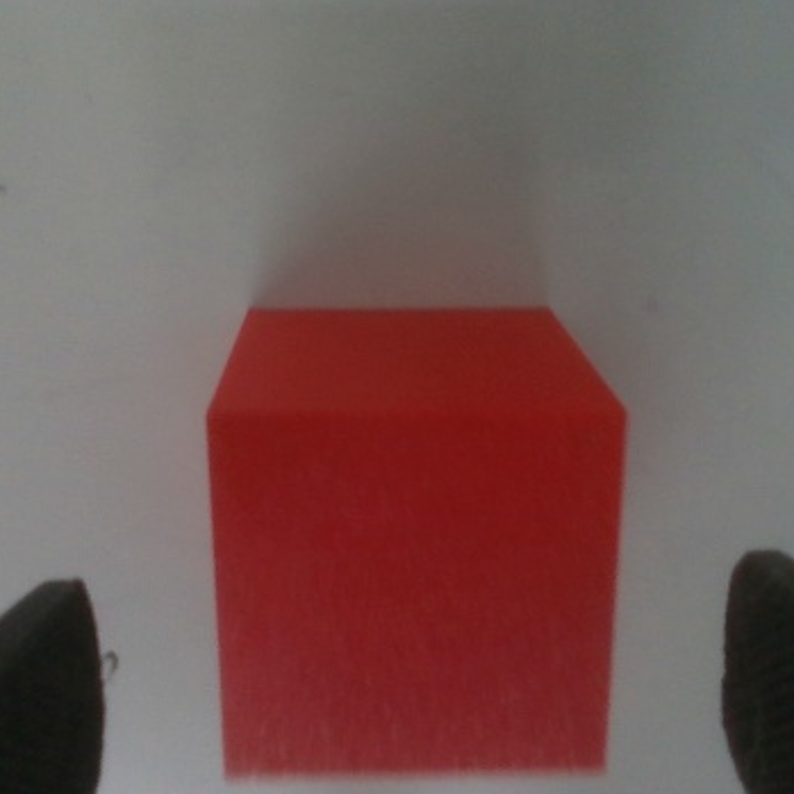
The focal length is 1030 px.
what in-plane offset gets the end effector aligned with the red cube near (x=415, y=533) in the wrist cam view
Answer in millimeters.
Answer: 1mm to the left, 13mm up
